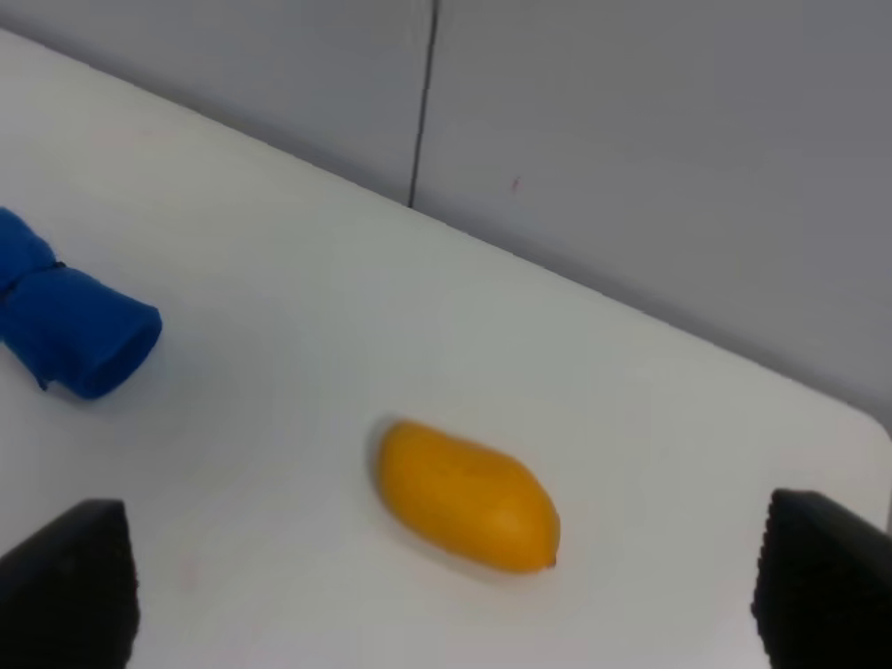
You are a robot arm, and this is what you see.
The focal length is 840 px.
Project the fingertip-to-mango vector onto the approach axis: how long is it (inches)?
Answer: approximately 12.1 in
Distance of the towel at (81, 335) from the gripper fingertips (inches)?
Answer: approximately 16.6 in
